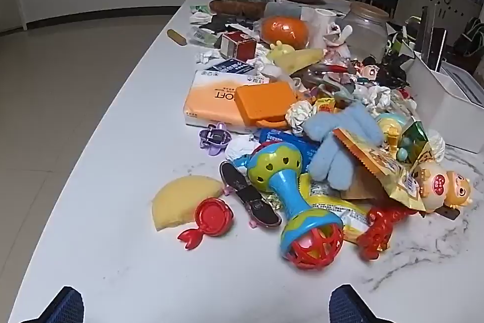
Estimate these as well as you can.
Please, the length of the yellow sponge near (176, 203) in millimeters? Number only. 81
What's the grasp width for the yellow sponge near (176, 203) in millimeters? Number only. 51
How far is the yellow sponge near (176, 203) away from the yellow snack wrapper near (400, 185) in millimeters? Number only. 237
